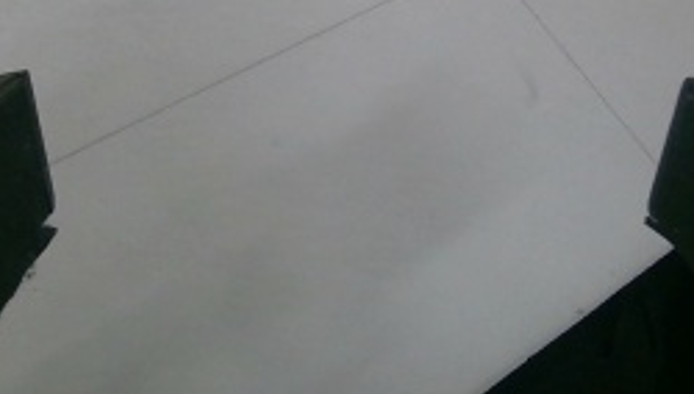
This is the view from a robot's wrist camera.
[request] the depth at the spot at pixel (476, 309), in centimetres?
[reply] ~16.3 cm.
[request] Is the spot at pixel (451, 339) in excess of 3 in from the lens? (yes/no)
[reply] Yes.
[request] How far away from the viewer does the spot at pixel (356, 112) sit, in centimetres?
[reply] ~17.4 cm.
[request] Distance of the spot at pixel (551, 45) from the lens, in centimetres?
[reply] ~19.3 cm.
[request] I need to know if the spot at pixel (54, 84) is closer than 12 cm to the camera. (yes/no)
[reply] No.
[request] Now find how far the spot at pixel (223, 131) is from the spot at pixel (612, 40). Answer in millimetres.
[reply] ~130 mm.
